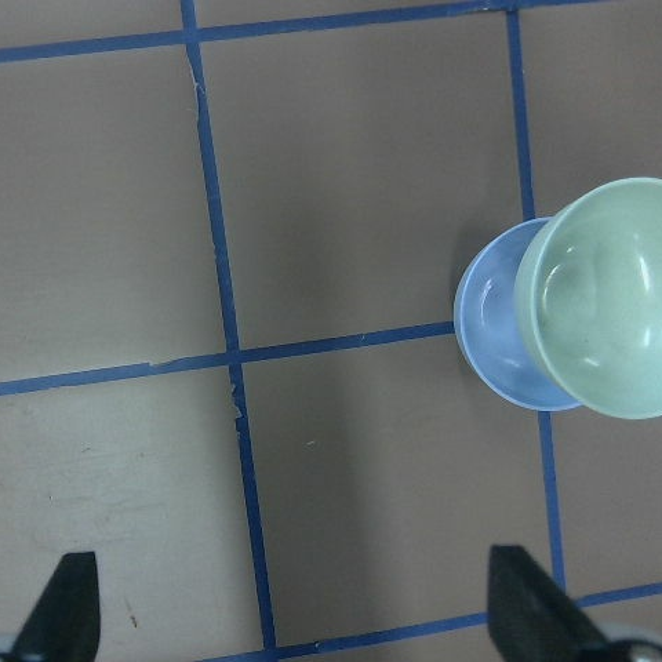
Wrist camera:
How much up or down, in tool terms, separates the jaws' aim from the bowl at [596, 283]? up by 6.1 cm
Horizontally speaking, is the bowl at [596, 283] right of the tool tip? Return a boolean. true
How far must the jaws travel forward to reach the level of the bowl at [596, 283]? about 31.4 cm
